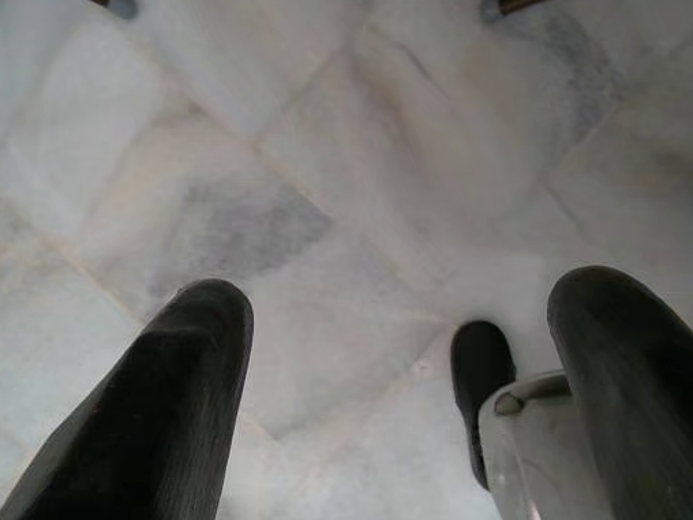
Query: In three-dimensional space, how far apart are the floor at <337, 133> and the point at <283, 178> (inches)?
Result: 3.3 inches
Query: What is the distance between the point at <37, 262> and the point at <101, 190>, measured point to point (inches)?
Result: 4.9 inches
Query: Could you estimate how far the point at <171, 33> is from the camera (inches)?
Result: 27.2 inches
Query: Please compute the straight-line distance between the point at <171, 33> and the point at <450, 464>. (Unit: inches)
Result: 24.3 inches
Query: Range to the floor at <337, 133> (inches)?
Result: 26.1 inches
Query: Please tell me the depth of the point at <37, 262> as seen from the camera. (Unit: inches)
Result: 28.1 inches
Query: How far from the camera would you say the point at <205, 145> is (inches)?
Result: 26.9 inches
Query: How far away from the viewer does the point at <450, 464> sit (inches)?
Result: 25.0 inches
